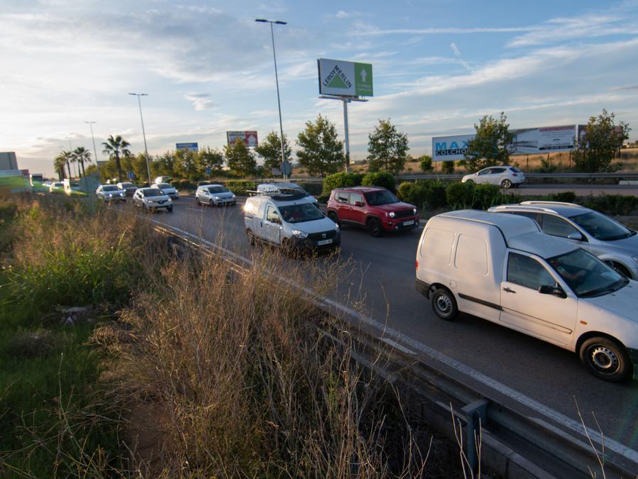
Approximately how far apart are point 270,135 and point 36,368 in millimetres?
40652

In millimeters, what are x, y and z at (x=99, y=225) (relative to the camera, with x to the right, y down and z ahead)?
(-5902, -385, 10745)

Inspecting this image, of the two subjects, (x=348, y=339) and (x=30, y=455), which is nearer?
(x=30, y=455)

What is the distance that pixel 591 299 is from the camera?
4631mm

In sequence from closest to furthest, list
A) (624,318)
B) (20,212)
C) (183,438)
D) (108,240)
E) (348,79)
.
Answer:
(183,438) < (624,318) < (108,240) < (20,212) < (348,79)

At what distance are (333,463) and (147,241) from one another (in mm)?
8407

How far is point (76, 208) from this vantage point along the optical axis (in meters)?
15.1

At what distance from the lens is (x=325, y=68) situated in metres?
34.1

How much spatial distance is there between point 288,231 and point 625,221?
34.3ft

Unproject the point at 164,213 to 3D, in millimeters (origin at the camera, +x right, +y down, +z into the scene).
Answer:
(-9979, -1705, 25586)

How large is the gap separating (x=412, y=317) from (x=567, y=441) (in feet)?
12.0

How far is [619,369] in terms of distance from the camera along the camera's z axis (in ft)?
14.1

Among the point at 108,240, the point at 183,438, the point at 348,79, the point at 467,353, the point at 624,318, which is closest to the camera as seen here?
the point at 183,438

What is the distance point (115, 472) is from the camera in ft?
11.7

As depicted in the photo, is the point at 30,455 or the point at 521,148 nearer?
the point at 30,455

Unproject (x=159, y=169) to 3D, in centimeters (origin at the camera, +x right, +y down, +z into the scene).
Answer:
(-2798, -1242, 6985)

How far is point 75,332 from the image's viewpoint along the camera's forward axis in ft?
21.1

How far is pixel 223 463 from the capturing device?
2808mm

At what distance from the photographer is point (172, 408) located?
3.24m

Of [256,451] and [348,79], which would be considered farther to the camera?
[348,79]

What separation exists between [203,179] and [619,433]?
58767mm

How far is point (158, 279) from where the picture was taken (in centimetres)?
690

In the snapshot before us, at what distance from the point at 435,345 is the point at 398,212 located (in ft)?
26.0
